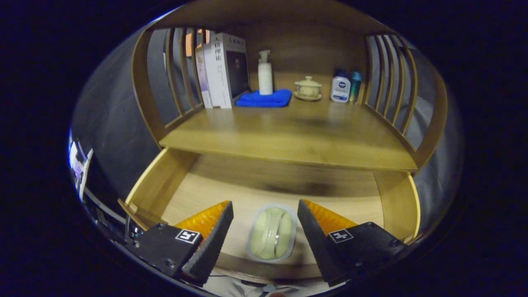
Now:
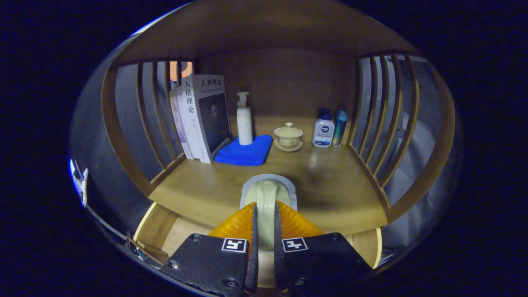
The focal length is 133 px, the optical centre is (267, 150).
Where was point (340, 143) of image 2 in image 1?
[357, 101]
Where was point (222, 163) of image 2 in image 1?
[244, 106]
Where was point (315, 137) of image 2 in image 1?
[333, 92]
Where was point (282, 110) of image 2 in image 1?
[300, 69]
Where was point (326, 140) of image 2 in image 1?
[344, 95]
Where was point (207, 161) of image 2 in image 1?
[228, 106]
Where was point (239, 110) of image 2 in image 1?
[260, 65]
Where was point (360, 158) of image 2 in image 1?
[377, 112]
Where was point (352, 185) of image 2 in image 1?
[373, 130]
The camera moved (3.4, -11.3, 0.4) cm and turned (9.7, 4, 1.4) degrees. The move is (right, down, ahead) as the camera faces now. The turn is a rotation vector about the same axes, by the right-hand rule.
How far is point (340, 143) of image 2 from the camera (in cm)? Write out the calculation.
Same point in image 1: (357, 101)
Lens distortion: too large to triangulate
Estimated depth ~ 41.8 cm
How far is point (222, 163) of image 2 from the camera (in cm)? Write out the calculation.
Same point in image 1: (244, 106)
Lens distortion: too large to triangulate
Estimated depth ~ 34.8 cm
